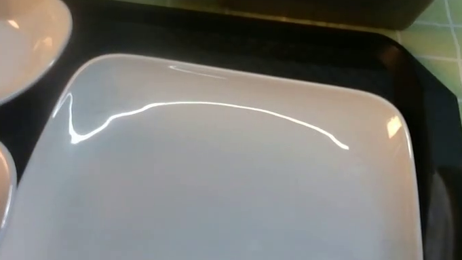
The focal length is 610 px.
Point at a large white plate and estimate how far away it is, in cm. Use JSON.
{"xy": [214, 175], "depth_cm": 40.3}
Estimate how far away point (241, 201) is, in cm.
39.3
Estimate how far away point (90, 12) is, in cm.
47.9
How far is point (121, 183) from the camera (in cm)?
39.4
